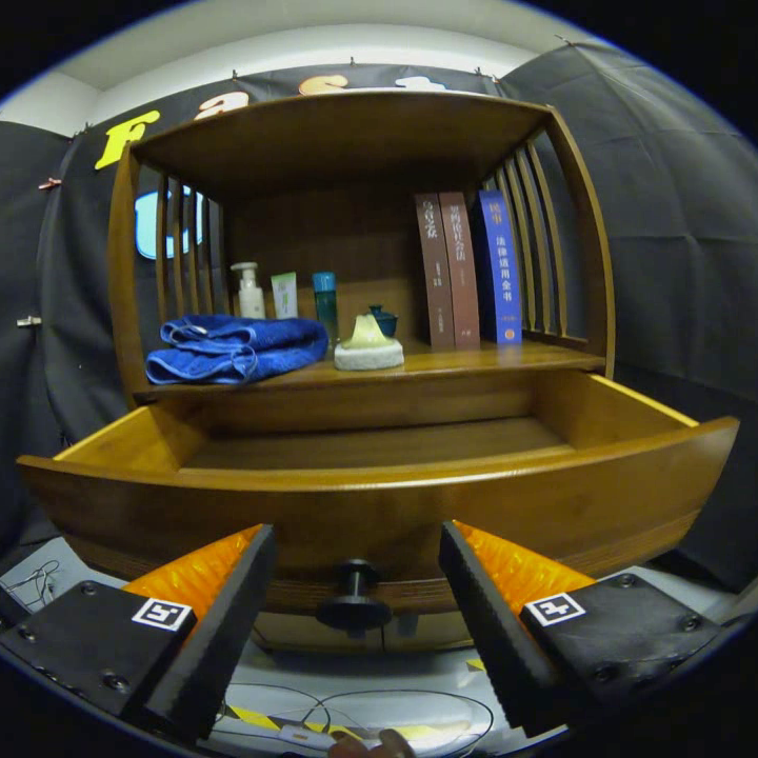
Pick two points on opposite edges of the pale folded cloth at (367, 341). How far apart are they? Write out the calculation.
Real size: about 6.3 cm
Endpoints: (337, 344), (396, 339)
Size in the image = sqrt((396 - 337)^2 + (344 - 339)^2) = 59 px
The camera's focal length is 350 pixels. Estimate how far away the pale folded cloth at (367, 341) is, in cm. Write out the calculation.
Distance from the camera = focal length * real size / size in the image = 350 * 6.3 / 59 = 37.4 cm
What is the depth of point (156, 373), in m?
0.359
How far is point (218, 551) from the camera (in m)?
0.112
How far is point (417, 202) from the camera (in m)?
0.432
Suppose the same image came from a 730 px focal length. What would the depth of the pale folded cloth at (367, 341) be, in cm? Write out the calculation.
Distance from the camera = focal length * real size / size in the image = 730 * 6.3 / 59 = 77.9 cm
